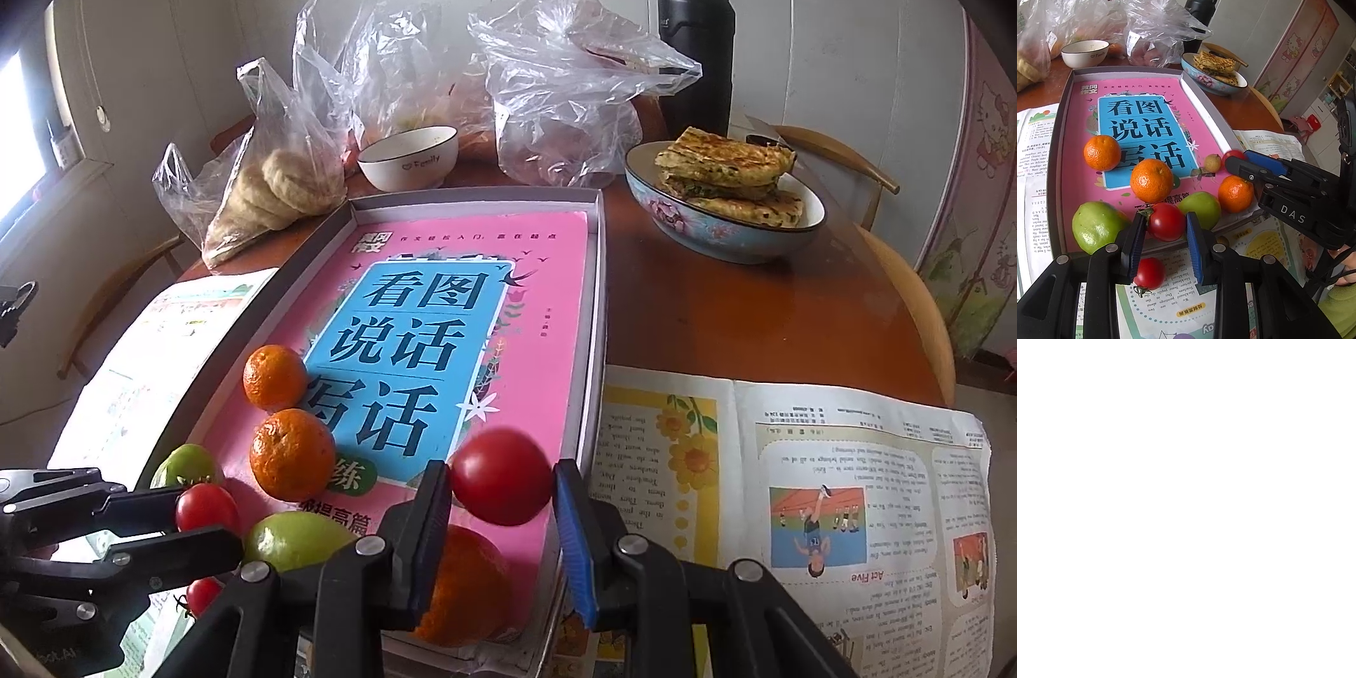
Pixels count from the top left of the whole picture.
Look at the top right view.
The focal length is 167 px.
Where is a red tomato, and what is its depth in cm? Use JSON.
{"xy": [1167, 227], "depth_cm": 10.6}
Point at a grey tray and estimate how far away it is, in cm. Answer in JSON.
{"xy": [1060, 140], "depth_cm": 16.8}
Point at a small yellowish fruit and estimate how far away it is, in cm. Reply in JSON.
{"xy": [1213, 162], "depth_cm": 19.5}
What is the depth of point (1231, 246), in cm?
17.1
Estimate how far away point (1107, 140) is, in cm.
15.7
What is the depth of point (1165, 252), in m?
0.123
